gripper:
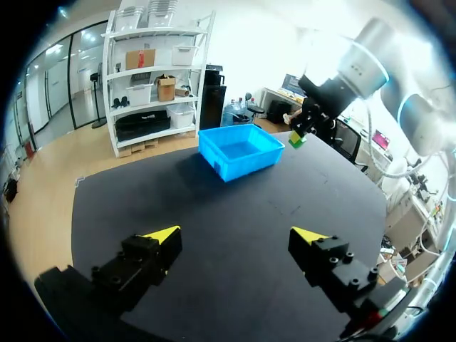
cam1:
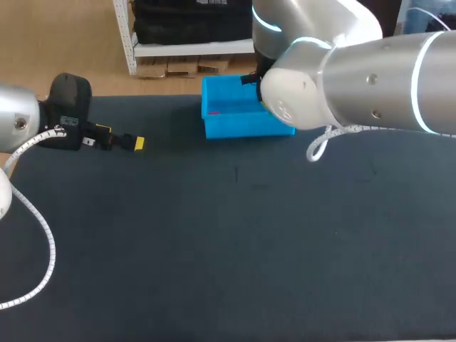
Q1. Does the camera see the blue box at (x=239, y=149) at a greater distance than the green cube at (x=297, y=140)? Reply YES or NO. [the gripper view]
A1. YES

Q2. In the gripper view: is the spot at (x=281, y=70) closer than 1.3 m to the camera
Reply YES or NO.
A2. NO

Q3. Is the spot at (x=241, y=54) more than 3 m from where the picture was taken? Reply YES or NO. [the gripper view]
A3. NO

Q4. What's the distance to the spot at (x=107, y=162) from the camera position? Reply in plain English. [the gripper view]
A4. Depth: 1.26 m.

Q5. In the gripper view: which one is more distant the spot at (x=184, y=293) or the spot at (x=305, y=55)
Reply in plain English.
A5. The spot at (x=305, y=55).

